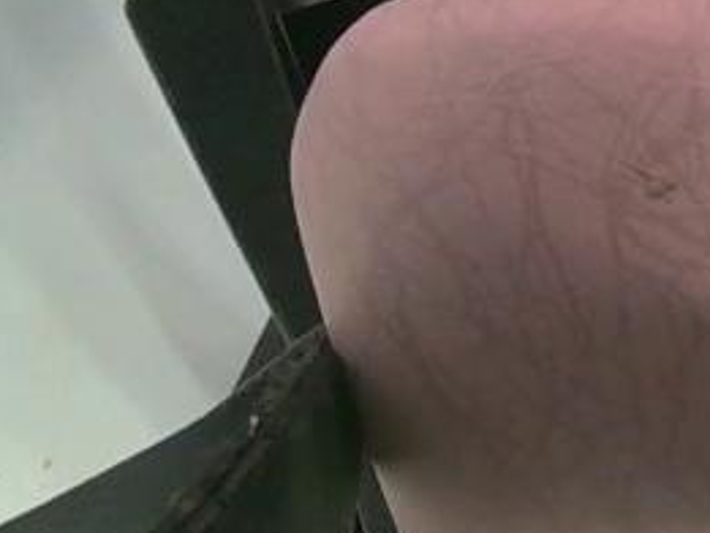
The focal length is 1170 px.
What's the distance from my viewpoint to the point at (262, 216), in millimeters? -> 199
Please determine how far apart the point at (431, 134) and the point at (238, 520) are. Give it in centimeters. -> 3.8
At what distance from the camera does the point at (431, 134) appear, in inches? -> 4.3
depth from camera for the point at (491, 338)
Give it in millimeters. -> 120
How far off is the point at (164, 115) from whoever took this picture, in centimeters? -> 59.8
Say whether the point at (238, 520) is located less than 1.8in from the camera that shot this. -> no
